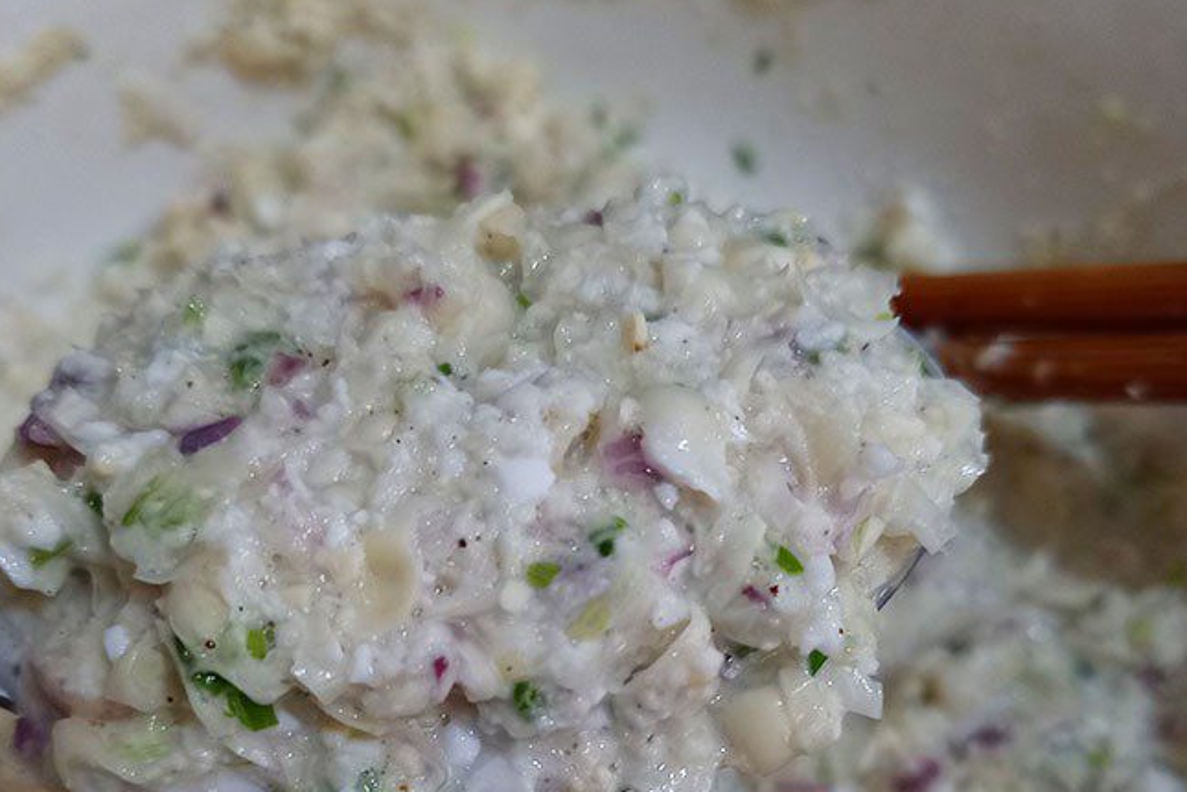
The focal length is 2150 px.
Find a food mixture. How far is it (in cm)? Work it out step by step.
Position in the image: (468, 520)
Edge pixels: (11, 616), (976, 417)
Size in the image = √((976 − 11)² + (616 − 417)²) = 985 px
Real size ≈ 7.1 cm
Distance from the camera = focal length × real size / size in the image = 2150 × 7.1 / 985 = 15.5 cm
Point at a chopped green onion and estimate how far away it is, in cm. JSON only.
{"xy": [230, 695], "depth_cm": 15.1}
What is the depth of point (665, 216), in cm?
16.6
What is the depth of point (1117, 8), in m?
0.202
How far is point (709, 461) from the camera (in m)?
0.150
